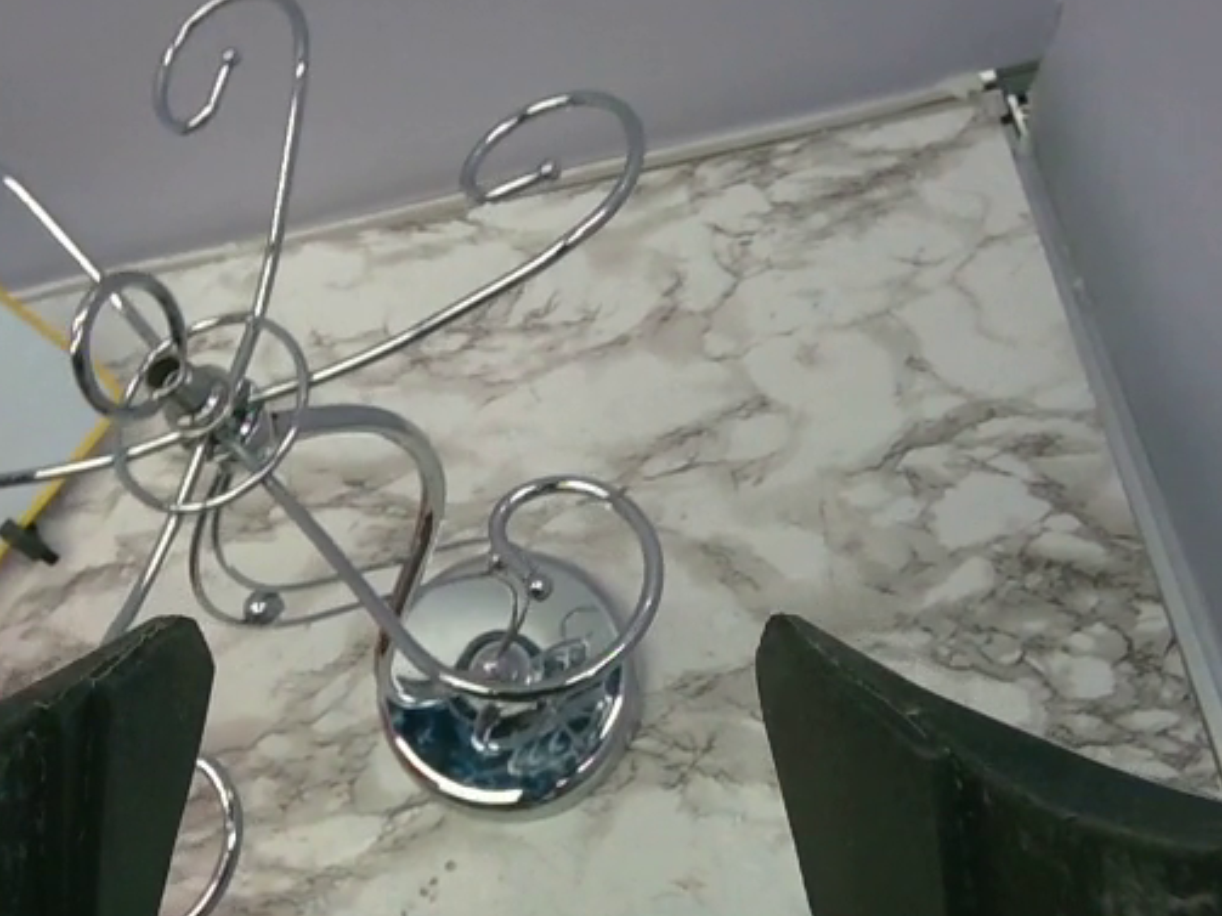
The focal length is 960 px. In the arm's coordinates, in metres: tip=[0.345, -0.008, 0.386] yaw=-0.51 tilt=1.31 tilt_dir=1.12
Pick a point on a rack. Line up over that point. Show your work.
Rack: pixel (504, 674)
Going straight down, the gripper lands at: (678, 851)
Offset right in the picture ≈ -0.081 m
Offset up in the picture ≈ 0.088 m
Picture right, in the arm's axes = (cos(yaw), sin(yaw)) = (cos(-0.51), sin(-0.51)) = (0.873, -0.488)
Picture up, in the arm's axes = (-sin(yaw), cos(yaw)) = (0.488, 0.873)
Move = offset right * picture right + offset up * picture up = -0.081 * (0.873, -0.488) + 0.088 * (0.488, 0.873) = (-0.028, 0.116) m
Goal = tip + move = (0.345, -0.008) + (-0.028, 0.116) = (0.317, 0.108) m
Length of the move = sqrt((-0.028)^2 + 0.116^2) = 0.119 m
Lined up before the move (within 0.02 m)? 0.119 >= 0.02, so no
